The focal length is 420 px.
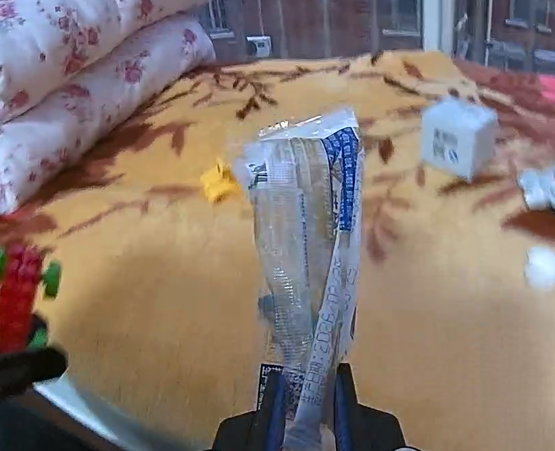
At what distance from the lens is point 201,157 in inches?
19.34

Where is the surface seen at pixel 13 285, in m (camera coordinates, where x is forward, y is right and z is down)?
(0.171, -0.129, 0.024)

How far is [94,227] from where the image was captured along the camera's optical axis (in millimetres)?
384

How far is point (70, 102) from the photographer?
518 millimetres

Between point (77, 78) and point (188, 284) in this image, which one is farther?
point (77, 78)

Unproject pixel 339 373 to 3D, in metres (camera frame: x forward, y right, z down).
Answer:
(0.111, 0.017, 0.042)

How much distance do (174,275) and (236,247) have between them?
55 mm

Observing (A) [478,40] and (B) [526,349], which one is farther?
(A) [478,40]

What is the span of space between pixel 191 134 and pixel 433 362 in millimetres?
426

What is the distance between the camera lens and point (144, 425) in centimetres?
25.0

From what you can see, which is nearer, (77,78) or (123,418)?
(123,418)

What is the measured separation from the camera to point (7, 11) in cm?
40.3

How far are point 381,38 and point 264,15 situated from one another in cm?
27.9

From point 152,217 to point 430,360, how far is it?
281 millimetres

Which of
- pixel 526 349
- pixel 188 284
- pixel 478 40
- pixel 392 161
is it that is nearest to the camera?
pixel 526 349

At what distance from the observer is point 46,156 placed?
0.477 metres

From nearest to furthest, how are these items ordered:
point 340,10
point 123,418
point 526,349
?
point 526,349, point 123,418, point 340,10

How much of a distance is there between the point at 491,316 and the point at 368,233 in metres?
0.142

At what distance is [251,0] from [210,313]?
844 millimetres

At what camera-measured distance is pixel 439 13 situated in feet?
2.051

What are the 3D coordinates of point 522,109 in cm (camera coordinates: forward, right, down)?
(52.6, 35.7, -18.5)

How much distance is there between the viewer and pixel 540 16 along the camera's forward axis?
2.002 ft

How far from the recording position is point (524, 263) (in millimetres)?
304
